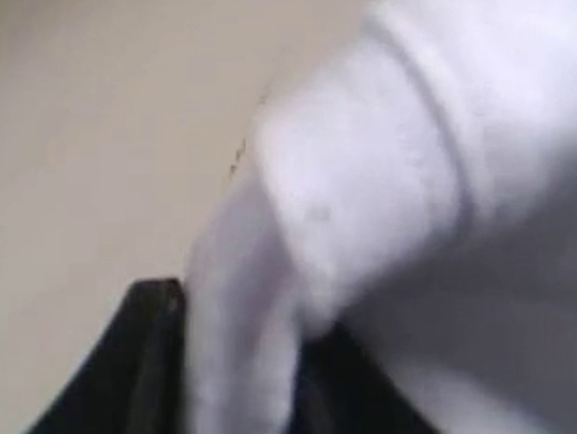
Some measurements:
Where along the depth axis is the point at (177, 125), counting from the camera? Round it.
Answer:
~0.37 m
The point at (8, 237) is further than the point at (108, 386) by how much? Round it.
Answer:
~0.31 m
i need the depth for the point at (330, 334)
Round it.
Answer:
~0.10 m
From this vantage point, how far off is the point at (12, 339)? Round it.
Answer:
~0.38 m
